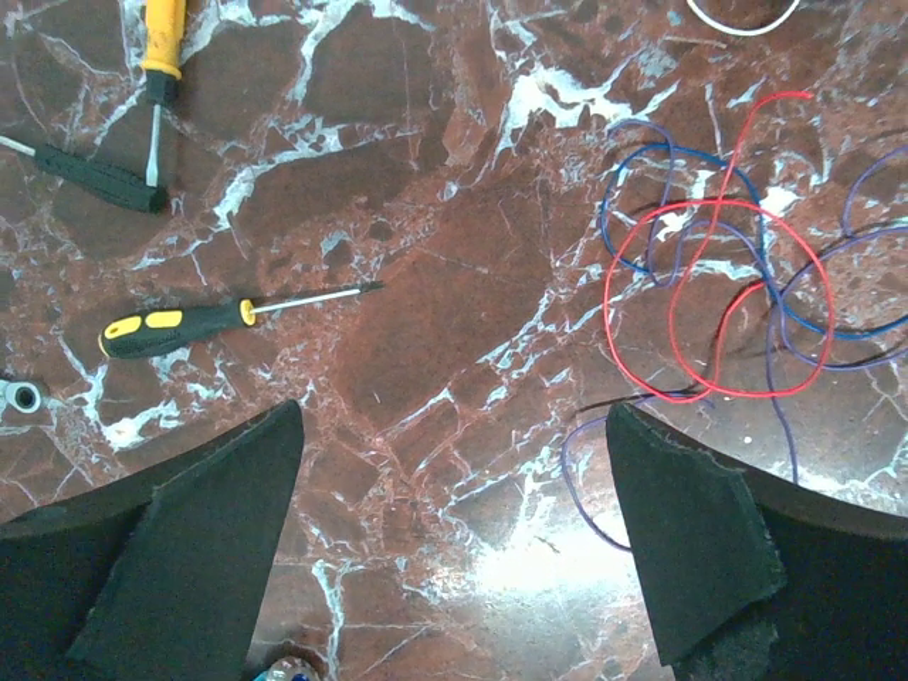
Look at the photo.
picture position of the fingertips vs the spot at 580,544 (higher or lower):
higher
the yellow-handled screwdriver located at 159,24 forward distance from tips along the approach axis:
9 in
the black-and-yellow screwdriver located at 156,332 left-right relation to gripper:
left
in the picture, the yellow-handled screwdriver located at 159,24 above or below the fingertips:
above
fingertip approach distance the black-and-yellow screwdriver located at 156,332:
4 in
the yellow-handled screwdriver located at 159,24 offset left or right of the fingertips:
left: 6 in
